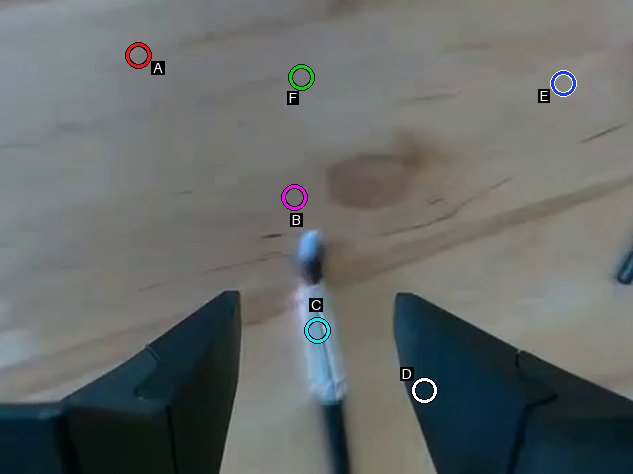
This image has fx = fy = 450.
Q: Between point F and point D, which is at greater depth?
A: point F
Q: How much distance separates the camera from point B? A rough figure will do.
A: 13 cm
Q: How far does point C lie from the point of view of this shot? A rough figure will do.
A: 14 cm
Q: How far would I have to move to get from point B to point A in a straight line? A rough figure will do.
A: 5 cm
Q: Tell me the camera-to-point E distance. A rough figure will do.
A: 14 cm
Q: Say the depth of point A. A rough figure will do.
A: 11 cm
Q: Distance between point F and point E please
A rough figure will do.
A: 8 cm
